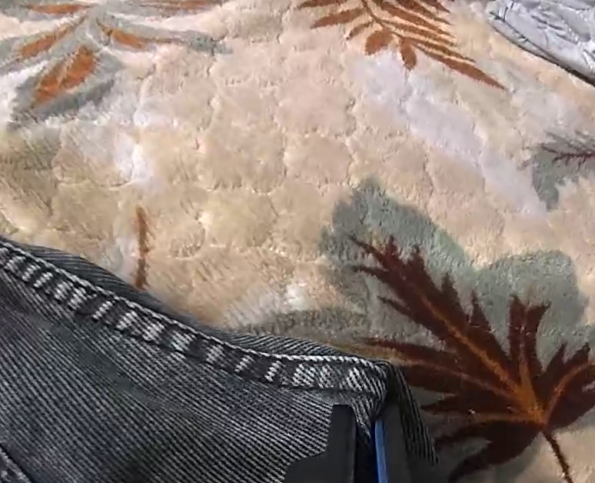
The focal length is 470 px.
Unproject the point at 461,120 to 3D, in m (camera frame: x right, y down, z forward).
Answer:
(0.081, -0.062, 0.222)

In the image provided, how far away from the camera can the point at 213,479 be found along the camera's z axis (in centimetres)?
10.5

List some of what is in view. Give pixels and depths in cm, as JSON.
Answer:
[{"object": "pants", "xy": [4, 404], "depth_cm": 9.6}, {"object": "blanket", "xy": [351, 118], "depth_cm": 21.1}]

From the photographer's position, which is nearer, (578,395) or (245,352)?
(245,352)

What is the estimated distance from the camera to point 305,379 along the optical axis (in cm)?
12.8

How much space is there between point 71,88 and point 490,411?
0.232 m

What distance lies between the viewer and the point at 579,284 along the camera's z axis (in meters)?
0.183

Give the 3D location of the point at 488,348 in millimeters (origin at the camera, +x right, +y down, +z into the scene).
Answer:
(72, 40, 164)

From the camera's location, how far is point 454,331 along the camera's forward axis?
166mm

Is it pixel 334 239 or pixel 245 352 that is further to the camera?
pixel 334 239

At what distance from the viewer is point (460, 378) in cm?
15.7

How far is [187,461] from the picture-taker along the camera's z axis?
0.105 meters

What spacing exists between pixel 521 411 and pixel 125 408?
0.136 meters

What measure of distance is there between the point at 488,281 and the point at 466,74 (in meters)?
0.128

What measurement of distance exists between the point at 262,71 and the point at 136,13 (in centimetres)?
9.4

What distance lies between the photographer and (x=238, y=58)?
0.221m

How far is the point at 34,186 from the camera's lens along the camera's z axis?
17.0 cm

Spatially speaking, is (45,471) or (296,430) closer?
(45,471)
